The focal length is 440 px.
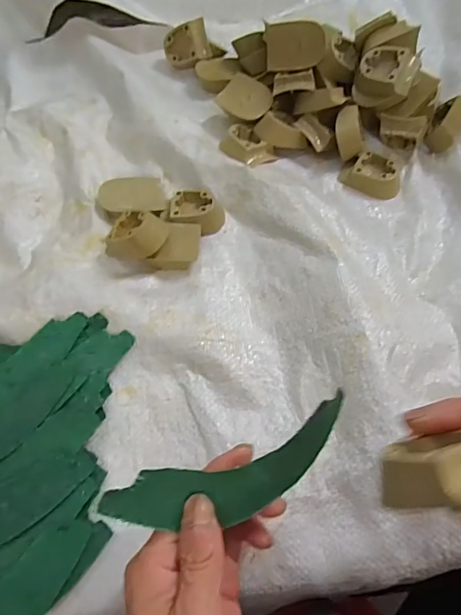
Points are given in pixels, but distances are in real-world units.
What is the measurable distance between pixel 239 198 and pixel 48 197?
18.0cm

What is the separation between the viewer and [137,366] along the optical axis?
1.086ft

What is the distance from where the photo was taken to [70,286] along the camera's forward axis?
1.150 ft

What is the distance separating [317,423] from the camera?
0.23 meters

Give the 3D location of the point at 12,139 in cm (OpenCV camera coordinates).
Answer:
(-21.6, -16.6, 43.3)

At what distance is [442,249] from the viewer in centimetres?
38.5

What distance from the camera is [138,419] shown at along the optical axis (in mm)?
317

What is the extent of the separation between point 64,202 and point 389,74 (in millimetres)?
327

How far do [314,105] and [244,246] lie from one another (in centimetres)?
16.1

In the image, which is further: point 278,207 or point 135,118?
point 135,118

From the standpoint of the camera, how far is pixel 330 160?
1.445ft

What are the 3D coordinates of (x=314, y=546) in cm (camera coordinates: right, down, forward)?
(5.3, 15.1, 27.7)

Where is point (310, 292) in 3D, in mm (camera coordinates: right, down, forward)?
(63, -12, 348)

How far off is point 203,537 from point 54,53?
0.55m

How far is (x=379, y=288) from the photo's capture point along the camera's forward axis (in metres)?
0.35

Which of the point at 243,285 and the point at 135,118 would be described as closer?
the point at 243,285

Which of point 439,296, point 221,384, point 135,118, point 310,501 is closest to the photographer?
point 310,501

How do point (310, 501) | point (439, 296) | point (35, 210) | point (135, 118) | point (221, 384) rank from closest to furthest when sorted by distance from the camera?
point (310, 501), point (221, 384), point (439, 296), point (35, 210), point (135, 118)

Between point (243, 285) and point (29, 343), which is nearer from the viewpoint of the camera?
point (29, 343)

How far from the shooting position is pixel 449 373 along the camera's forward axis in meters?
0.33

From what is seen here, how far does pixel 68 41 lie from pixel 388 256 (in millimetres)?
448

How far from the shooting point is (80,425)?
29.7 cm

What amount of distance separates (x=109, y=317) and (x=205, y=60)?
33.2cm
